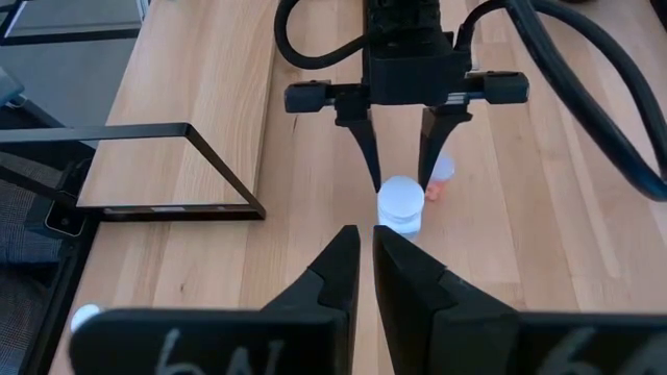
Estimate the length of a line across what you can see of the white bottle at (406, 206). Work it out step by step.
True span: about 3.7 cm
Opposite edges: (377, 203), (422, 209)
Apparent span = sqrt((422 - 377)^2 + (209 - 203)^2) = 45 px
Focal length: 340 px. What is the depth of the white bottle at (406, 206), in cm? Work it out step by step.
Distance from the camera = focal length * true span / apparent span = 340 * 3.7 / 45 = 28.0 cm
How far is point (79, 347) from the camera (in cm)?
3.5
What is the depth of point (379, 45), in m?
0.22
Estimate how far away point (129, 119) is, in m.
0.41
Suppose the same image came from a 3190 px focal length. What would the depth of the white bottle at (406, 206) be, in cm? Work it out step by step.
Distance from the camera = focal length * true span / apparent span = 3190 * 3.7 / 45 = 262.3 cm
